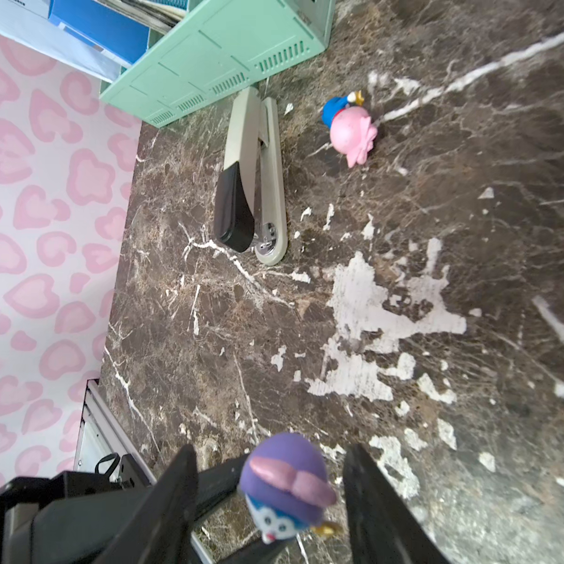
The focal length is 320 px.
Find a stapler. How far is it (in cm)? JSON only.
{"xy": [250, 220], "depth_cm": 25.6}
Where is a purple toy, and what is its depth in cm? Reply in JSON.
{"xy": [285, 486], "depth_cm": 9.0}
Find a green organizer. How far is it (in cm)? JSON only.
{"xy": [235, 42], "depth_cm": 27.8}
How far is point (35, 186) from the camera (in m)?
0.508
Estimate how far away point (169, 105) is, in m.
0.415
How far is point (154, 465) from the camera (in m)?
0.406
